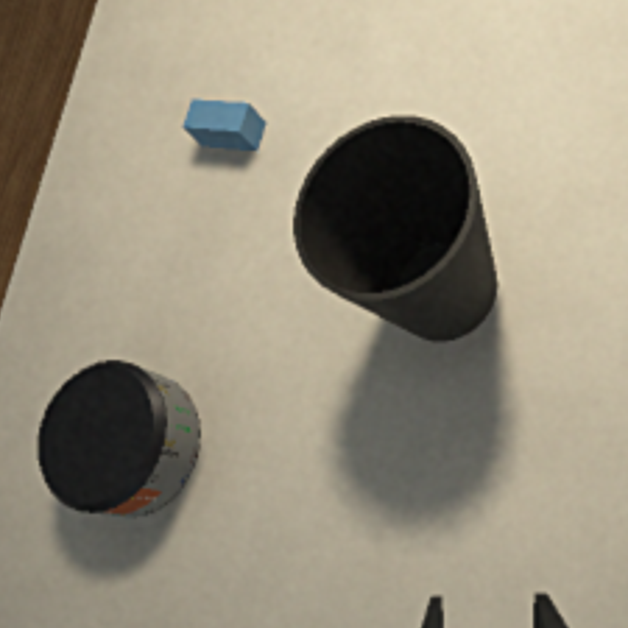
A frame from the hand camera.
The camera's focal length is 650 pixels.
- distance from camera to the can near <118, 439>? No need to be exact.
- ~38 cm
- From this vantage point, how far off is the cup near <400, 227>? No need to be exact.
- ~35 cm
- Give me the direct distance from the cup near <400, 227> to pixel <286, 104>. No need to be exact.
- ~14 cm
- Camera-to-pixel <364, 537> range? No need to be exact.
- ~32 cm
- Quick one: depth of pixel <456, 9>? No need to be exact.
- ~42 cm
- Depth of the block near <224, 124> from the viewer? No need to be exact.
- ~45 cm
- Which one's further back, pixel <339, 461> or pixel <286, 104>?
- pixel <286, 104>
